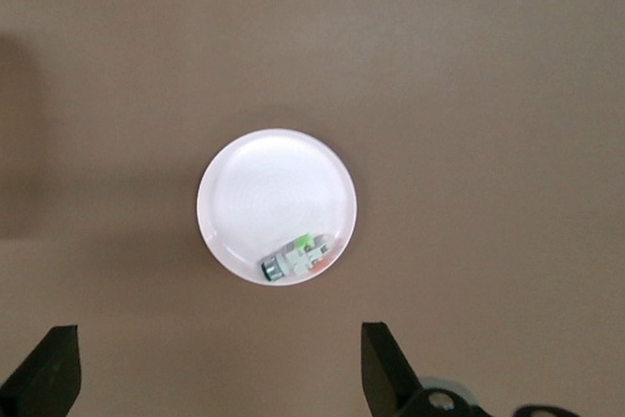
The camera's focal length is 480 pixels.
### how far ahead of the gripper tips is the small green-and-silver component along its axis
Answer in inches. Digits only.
14.7

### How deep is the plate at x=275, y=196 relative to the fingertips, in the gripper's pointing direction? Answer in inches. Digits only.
15.8

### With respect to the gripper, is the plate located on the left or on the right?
right

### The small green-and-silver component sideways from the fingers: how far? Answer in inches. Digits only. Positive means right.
2.6

